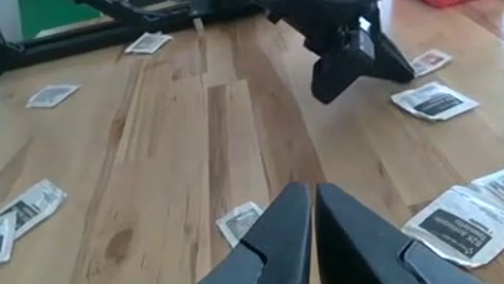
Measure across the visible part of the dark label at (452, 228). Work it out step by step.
Actual span: about 3.4 cm
Edge pixels: (429, 214), (481, 247)
Span in pixels = sqrt((481 - 429)^2 + (247 - 214)^2) = 62 px
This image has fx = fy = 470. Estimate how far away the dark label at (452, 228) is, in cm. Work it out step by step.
Distance from the camera = focal length * actual span / span in pixels = 470 * 3.4 / 62 = 25.8 cm
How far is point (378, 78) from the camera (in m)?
0.452
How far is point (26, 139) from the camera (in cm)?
49.1
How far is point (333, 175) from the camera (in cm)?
34.6
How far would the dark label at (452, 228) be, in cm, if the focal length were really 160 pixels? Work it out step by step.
Distance from the camera = focal length * actual span / span in pixels = 160 * 3.4 / 62 = 8.8 cm
